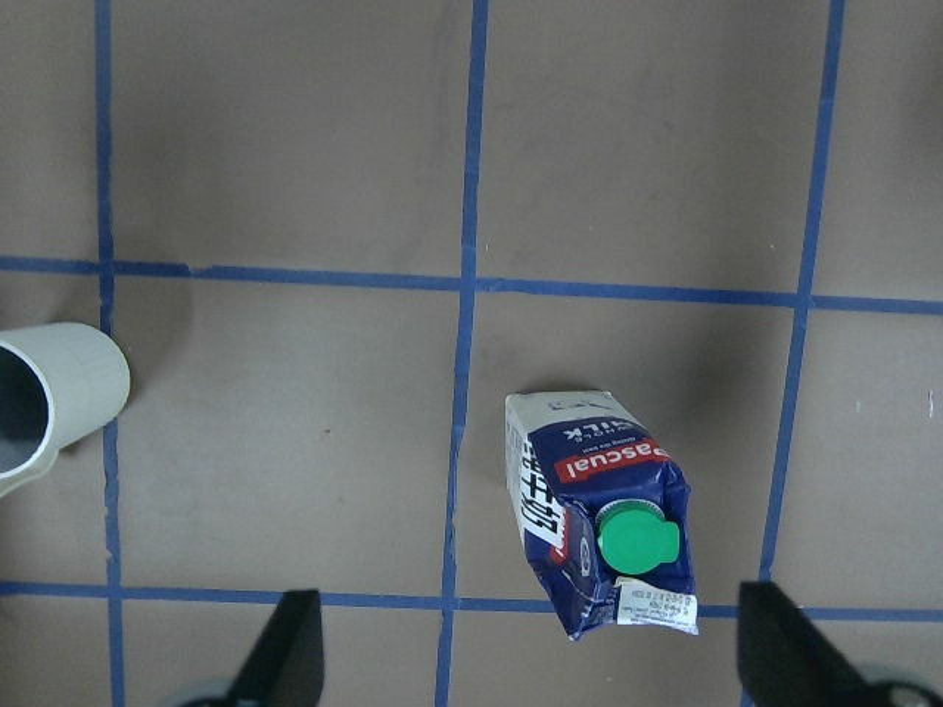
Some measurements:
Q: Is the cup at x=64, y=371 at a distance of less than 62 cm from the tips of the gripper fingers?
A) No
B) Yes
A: B)
